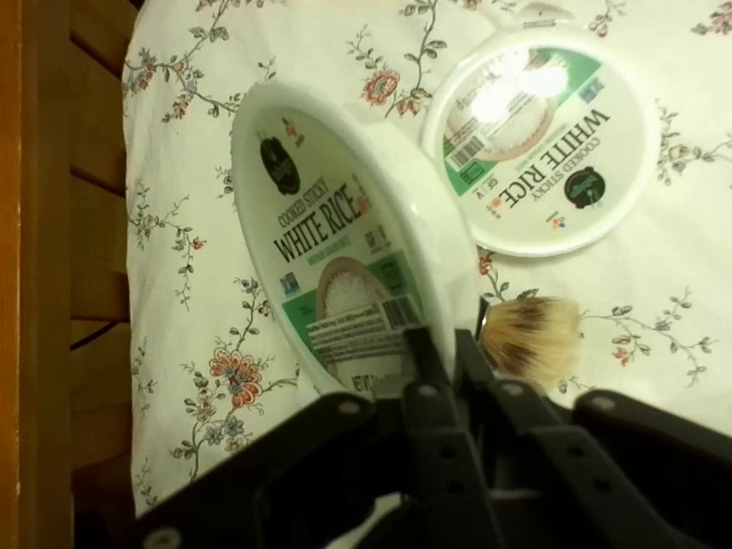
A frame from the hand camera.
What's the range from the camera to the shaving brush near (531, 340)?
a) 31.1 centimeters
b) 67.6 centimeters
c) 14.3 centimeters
a)
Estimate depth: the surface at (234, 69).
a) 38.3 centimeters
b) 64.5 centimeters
a)
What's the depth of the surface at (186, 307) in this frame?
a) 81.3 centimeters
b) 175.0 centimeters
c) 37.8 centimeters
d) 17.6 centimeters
c)
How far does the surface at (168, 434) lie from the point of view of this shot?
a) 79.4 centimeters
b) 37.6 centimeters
b)
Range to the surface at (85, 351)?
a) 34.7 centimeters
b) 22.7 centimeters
a)
